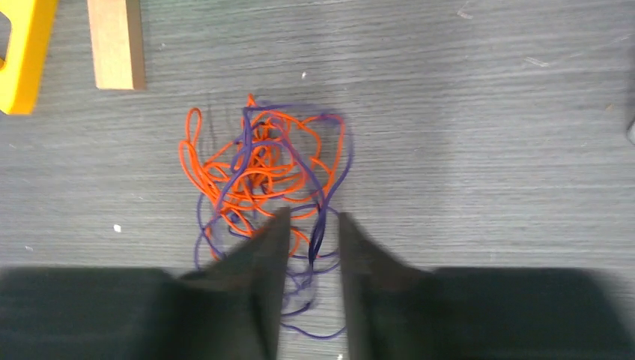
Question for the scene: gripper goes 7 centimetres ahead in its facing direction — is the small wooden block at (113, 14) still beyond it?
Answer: yes
